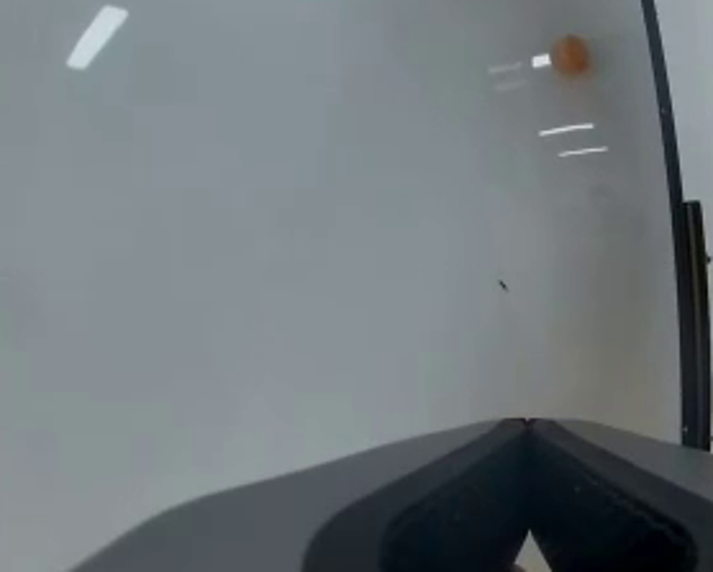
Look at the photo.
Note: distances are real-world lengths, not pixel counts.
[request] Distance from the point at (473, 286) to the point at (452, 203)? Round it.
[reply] Roughly 2 inches in a straight line.
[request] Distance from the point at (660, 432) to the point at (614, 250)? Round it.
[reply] Roughly 8 inches in a straight line.
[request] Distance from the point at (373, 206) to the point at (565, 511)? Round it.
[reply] Roughly 7 inches in a straight line.
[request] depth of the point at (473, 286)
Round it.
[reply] Somewhere near 9 inches.
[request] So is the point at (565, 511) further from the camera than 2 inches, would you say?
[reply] yes
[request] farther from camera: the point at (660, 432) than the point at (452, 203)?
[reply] yes
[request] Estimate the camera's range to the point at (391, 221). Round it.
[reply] 9 inches or so.
